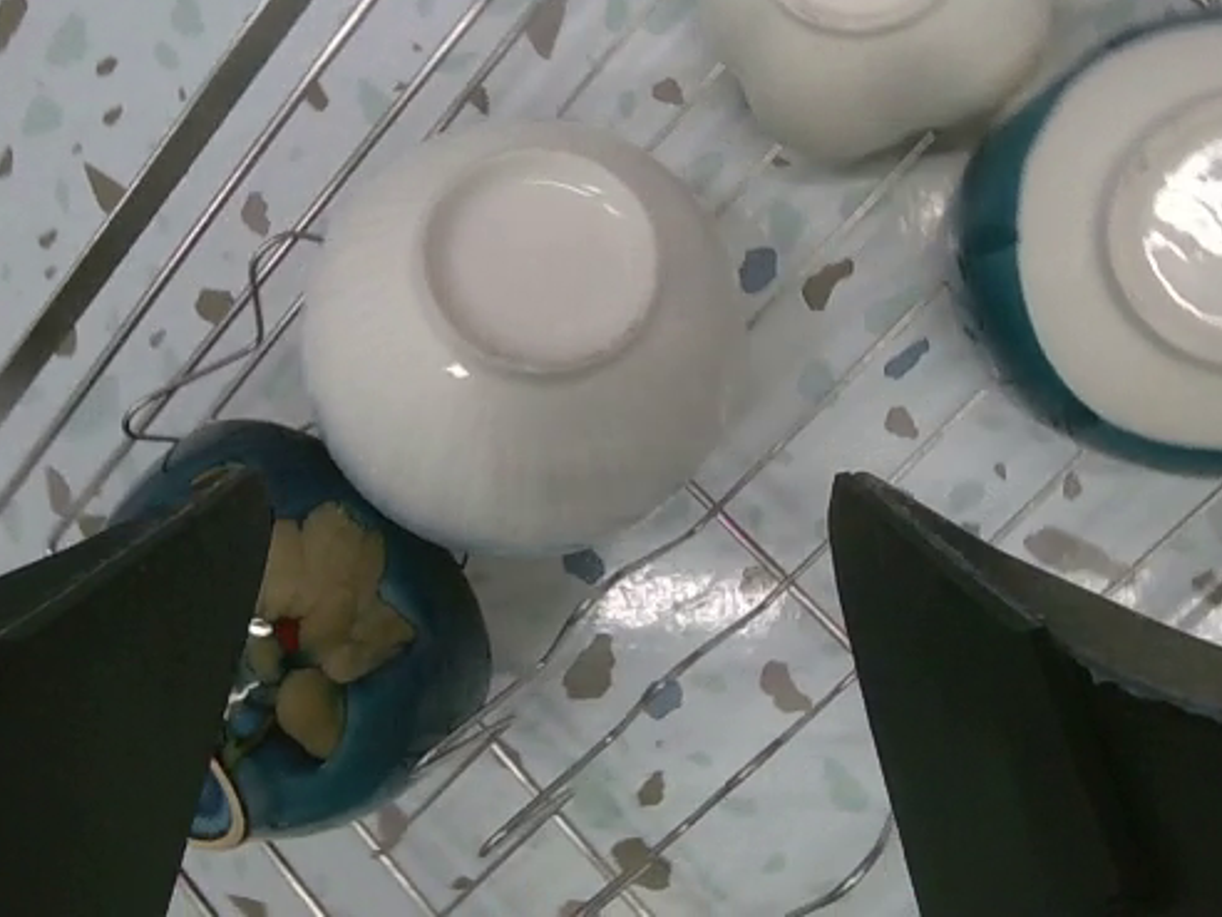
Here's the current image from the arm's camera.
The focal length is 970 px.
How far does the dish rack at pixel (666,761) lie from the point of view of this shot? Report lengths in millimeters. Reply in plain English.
Seen from the camera, the dish rack at pixel (666,761) lies at a depth of 321 mm.
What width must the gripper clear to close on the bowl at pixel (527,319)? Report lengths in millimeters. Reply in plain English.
A grasp on the bowl at pixel (527,319) requires a jaw opening of about 107 mm.
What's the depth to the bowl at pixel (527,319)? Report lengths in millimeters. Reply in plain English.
In this image, the depth of the bowl at pixel (527,319) is roughly 208 mm.
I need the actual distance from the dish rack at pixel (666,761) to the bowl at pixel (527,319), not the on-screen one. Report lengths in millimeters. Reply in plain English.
The dish rack at pixel (666,761) and the bowl at pixel (527,319) sit about 189 mm from each other.
